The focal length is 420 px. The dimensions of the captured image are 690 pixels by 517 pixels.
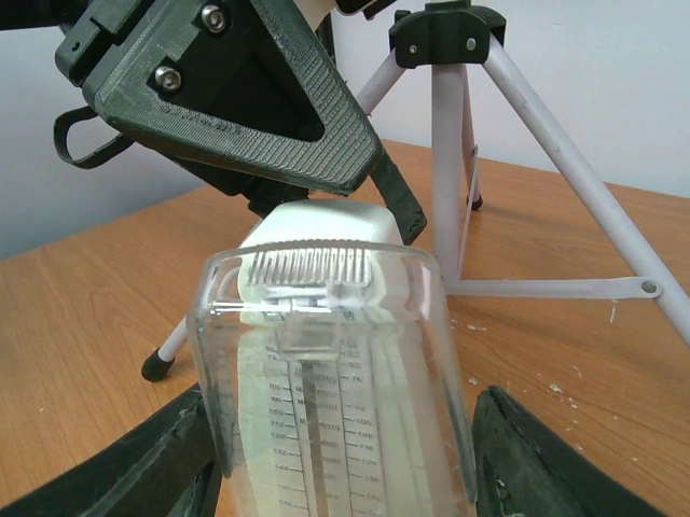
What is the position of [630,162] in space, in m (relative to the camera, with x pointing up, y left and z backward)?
(0.124, -0.376, -0.548)

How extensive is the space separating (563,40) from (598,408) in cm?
48.3

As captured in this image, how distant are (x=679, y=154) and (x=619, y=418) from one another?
1.307 feet

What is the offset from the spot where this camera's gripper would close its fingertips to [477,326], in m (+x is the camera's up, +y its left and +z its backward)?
(-0.027, -0.112, -0.264)

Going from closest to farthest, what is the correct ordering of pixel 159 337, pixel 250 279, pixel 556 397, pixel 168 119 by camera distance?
pixel 250 279, pixel 168 119, pixel 556 397, pixel 159 337

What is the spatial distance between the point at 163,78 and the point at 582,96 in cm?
59.6

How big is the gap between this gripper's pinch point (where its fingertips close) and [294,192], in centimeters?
10.3

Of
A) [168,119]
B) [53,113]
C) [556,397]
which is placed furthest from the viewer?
[53,113]

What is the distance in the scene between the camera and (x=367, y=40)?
31.44 inches

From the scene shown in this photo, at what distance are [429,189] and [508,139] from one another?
0.544 ft

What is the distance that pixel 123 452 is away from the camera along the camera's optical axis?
0.060m

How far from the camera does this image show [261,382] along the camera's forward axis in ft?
0.242

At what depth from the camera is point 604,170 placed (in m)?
0.576

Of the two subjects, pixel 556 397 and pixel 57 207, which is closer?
pixel 556 397

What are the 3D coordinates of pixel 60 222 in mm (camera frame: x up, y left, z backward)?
(54, 452, -665)

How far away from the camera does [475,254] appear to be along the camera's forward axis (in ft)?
1.491

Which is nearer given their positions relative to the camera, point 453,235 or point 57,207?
point 453,235

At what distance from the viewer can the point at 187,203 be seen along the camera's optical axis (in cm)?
66.7

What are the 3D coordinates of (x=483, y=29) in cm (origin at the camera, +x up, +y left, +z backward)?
(11.9, -7.3, -21.8)

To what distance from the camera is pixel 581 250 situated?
439 millimetres

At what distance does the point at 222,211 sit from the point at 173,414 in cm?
57.9

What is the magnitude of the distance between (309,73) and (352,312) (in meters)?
0.072

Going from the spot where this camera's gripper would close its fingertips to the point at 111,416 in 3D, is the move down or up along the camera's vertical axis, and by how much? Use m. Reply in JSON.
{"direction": "down", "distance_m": 0.089}

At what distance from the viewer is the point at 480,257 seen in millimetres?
447

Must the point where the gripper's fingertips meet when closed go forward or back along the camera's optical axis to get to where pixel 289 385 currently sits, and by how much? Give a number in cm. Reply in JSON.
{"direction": "back", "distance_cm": 2.2}

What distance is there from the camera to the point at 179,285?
0.463 metres

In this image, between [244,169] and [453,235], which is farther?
[453,235]
